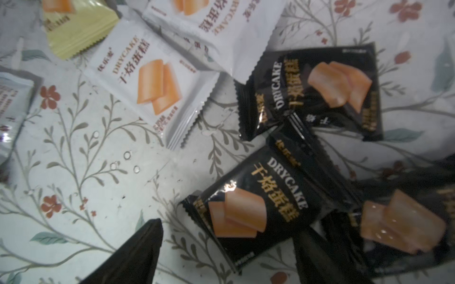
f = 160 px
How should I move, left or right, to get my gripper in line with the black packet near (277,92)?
right

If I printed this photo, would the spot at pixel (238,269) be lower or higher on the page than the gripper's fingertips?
lower

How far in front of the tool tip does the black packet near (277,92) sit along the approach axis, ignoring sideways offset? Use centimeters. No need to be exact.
around 3 cm

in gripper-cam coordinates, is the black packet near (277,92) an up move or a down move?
up

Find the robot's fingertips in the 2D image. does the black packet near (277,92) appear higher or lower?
higher

